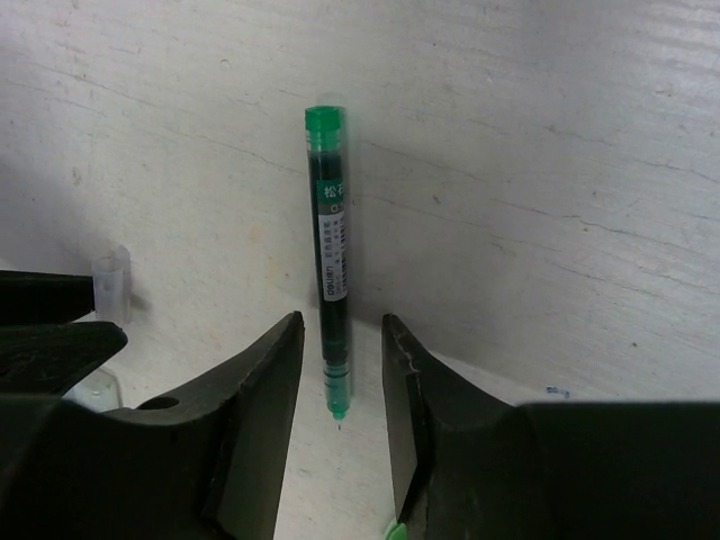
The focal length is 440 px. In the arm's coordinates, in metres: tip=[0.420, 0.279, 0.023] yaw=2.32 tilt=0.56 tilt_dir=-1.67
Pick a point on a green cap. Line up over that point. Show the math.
Green cap: at (323, 118)
Spot straight below the gripper: (341, 325)
Offset right in the picture ~ -0.002 m
Offset up in the picture ~ 0.067 m
Picture right, in the arm's axes = (cos(yaw), sin(yaw)) = (cos(2.32), sin(2.32)) = (-0.681, 0.732)
Picture up, in the arm's axes = (-sin(yaw), cos(yaw)) = (-0.732, -0.681)
Move = offset right * picture right + offset up * picture up = -0.002 * (-0.681, 0.732) + 0.067 * (-0.732, -0.681) = (-0.048, -0.047) m
Goal = tip + move = (0.420, 0.279) + (-0.048, -0.047) = (0.372, 0.232) m
Length of the move = sqrt((-0.048)**2 + (-0.047)**2) = 0.067 m
Lined up before moving (within 0.02 m)? 0.067 >= 0.02, so no
